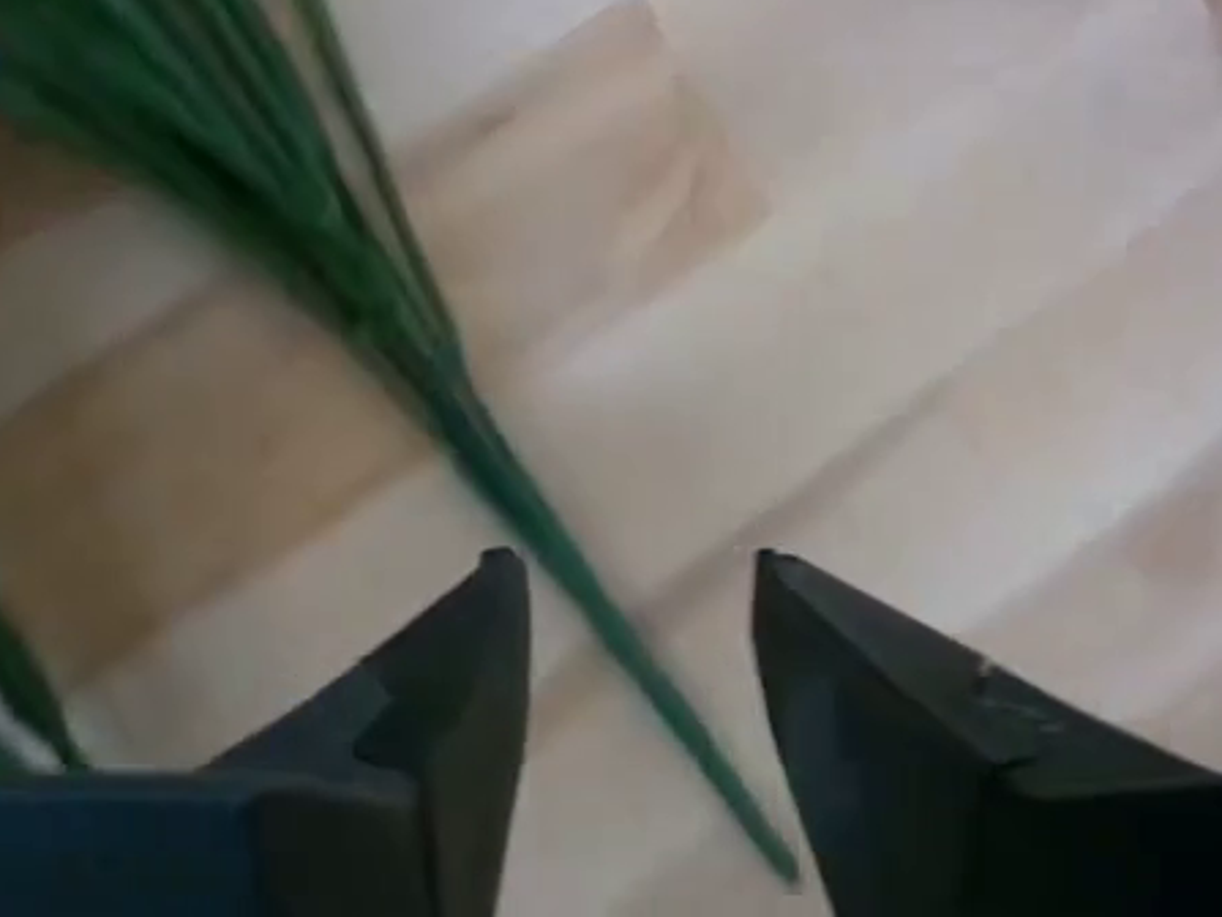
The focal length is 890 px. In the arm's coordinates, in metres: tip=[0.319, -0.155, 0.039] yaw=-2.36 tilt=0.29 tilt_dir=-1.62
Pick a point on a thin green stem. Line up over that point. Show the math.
Thin green stem: at (601, 609)
Where the gripper would land: (569, 505)
Gap right in the picture: about 0.005 m
Gap up in the picture: about -0.019 m
Picture right, in the arm's axes = (cos(yaw), sin(yaw)) = (cos(-2.36), sin(-2.36)) = (-0.710, -0.704)
Picture up, in the arm's axes = (-sin(yaw), cos(yaw)) = (0.704, -0.710)
Move = gap right * picture right + gap up * picture up = 0.005 * (-0.710, -0.704) + (-0.019) * (0.704, -0.710) = (-0.017, 0.010) m
Target = tip + move = (0.319, -0.155) + (-0.017, 0.010) = (0.302, -0.145) m
Length of the move = sqrt((-0.017)^2 + 0.010^2) = 0.01972 m
Already lined up (within 0.02 m)? 0.01972 < 0.02, so yes
